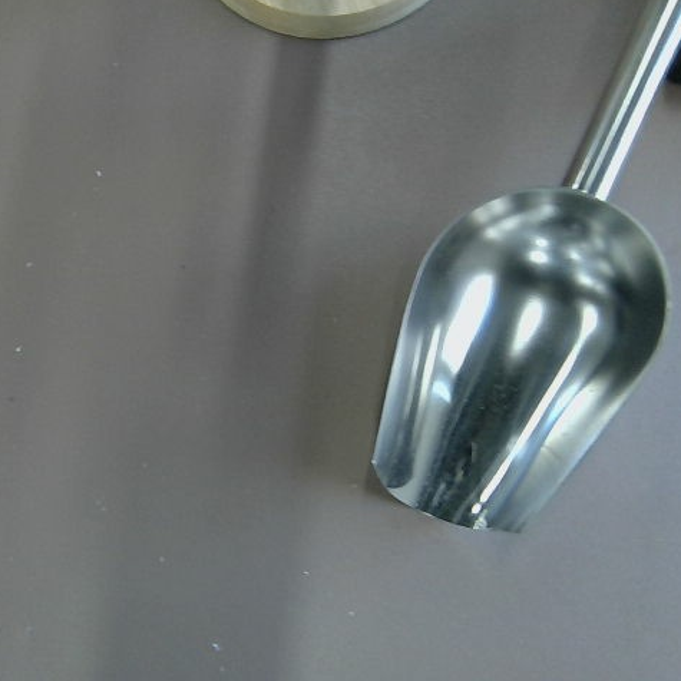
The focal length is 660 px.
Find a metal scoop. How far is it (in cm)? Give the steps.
Position in the image: (534, 323)
Opposite edges: (488, 202), (661, 330)
Size in pixels = sqrt((661 - 488)^2 + (330 - 202)^2) = 215 px
True size: about 8.5 cm
Distance = focal length * true size / size in pixels = 660 * 8.5 / 215 = 26.1 cm
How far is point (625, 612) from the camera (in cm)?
28.9
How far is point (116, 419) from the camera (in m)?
0.320
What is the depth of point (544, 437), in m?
0.279
